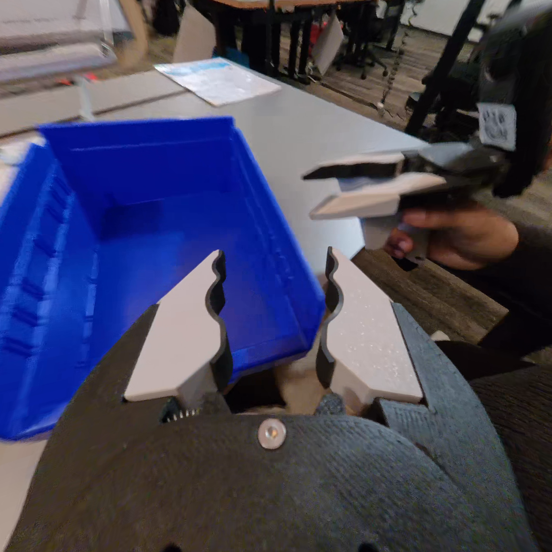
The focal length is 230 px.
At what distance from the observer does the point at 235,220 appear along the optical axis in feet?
1.100

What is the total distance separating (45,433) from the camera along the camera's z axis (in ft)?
0.579

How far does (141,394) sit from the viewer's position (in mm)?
61

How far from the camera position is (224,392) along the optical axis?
0.687ft

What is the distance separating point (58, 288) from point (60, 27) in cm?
29.8

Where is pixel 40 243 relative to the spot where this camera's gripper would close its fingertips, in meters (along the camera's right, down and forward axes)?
(-0.203, -0.013, 0.047)

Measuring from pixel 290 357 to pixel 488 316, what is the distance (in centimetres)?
139.3

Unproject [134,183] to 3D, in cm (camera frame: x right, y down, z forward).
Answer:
(-19.3, -12.7, 31.6)

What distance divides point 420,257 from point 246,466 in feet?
0.902

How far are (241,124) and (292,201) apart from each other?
270mm

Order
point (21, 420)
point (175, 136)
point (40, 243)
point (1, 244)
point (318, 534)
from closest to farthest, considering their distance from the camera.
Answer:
point (318, 534), point (21, 420), point (1, 244), point (40, 243), point (175, 136)

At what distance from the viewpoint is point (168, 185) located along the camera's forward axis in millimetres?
335

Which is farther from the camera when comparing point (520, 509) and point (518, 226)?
point (518, 226)

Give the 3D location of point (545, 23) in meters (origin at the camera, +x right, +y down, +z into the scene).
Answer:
(0.154, -0.145, 0.133)

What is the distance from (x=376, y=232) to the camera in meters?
0.204

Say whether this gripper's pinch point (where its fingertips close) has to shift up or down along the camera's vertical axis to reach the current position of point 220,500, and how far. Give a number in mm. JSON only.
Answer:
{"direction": "down", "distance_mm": 54}

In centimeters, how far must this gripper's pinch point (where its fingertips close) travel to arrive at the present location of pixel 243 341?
12.2

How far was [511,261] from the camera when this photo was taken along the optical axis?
0.747 feet

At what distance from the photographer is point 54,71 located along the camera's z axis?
265 mm

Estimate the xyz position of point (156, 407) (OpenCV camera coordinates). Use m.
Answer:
(-0.030, 0.033, 0.058)

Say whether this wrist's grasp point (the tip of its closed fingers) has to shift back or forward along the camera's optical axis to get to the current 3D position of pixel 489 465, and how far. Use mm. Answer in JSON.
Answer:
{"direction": "back", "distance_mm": 104}

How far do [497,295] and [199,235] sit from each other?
0.382m

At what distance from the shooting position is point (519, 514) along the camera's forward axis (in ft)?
0.141

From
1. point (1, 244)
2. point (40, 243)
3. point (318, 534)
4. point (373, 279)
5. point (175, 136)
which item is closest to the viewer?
point (318, 534)

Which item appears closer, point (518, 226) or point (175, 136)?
point (518, 226)

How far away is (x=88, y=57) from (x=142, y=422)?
413mm

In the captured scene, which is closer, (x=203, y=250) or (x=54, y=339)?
(x=54, y=339)
